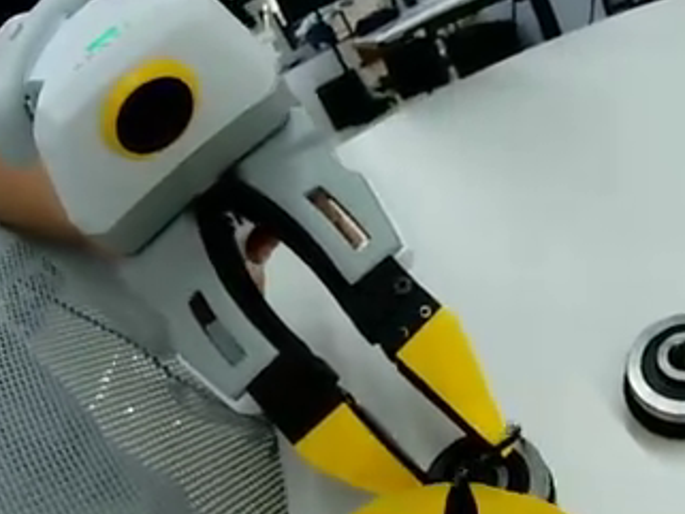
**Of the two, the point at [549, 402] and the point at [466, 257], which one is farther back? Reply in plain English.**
That would be the point at [466, 257].

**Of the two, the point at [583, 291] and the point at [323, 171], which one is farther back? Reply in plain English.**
That would be the point at [583, 291].

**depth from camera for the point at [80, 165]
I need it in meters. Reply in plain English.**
Around 0.106 m.

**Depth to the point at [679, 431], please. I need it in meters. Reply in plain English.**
0.102 m from the camera.

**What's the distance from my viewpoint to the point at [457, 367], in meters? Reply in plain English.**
Approximately 0.125 m.

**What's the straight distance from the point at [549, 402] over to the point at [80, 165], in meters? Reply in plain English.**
Somewhere around 0.174 m.

